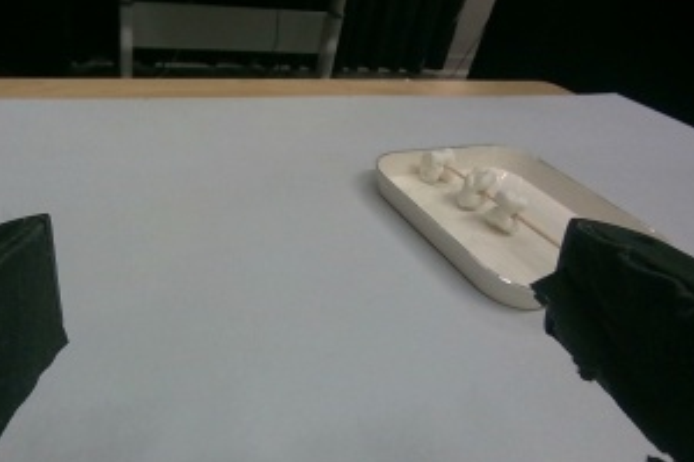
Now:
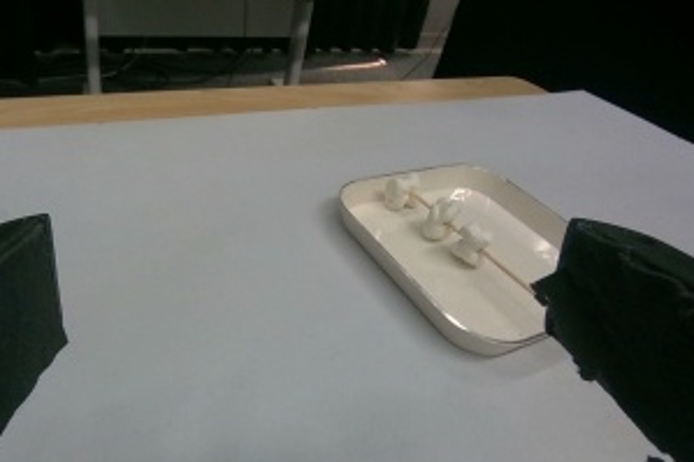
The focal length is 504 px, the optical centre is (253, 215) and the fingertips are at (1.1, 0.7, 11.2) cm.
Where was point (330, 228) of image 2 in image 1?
[367, 197]
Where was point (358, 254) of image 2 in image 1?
[397, 220]
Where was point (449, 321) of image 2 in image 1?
[491, 276]
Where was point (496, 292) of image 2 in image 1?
[530, 256]
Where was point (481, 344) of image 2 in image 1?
[523, 296]
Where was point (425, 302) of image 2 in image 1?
[466, 261]
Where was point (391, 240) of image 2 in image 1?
[428, 207]
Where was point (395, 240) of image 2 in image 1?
[432, 208]
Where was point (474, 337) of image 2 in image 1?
[517, 289]
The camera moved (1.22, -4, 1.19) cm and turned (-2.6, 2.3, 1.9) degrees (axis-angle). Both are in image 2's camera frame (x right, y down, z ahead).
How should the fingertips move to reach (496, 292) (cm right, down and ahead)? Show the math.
Same point in image 1: (530, 256)
Lens distortion: small
Corrected for the turn = (530, 256) rotated by (2.6, -2.3, -1.9) degrees = (504, 224)
Shift in y = 224 - 292 = -68 px
Pixels from centre = 224 - 215 = 9 px
Depth = (focal length × move down - pixels from centre × move ahead) / shift = (504 × (-4) - 9 × 1.19) / (-68) = (-2016 - 10.71) / (-68) = -2026.71 / (-68) = 29.8 cm
Right of the camera = (x - centre x) × depth / focal length = (496 - 253) × 29.8 / 504 = 14.4 cm
Down from the camera = (y - centre y) × depth / focal length = (292 - 215) × 29.8 / 504 = 4.6 cm
Offset = (right, down, depth) - fingertips = (14.4, 4.6, 29.8) - (1.1, 0.7, 11.2) = (13.3, 3.9, 18.6) cm
Would the fingertips close on that exact spot? no
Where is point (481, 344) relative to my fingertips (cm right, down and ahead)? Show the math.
Same point in image 1: (523, 296)
Lens distortion: small
Corrected for the turn = (523, 296) rotated by (2.6, -2.3, -1.9) degrees = (498, 263)
Shift in y = 263 - 344 = -81 px
Pixels from centre = 263 - 215 = 48 px
Depth = (focal length × move down - pixels from centre × move ahead) / shift = (504 × (-4) - 48 × 1.19) / (-81) = (-2016 - 57.12) / (-81) = -2073.12 / (-81) = 25.6 cm
Right of the camera = (x - centre x) × depth / focal length = (481 - 253) × 25.6 / 504 = 11.6 cm
Down from the camera = (y - centre y) × depth / focal length = (344 - 215) × 25.6 / 504 = 6.6 cm
Offset = (right, down, depth) - fingertips = (11.6, 6.6, 25.6) - (1.1, 0.7, 11.2) = (10.5, 5.9, 14.4) cm
Would the fingertips close on that exact spot? no
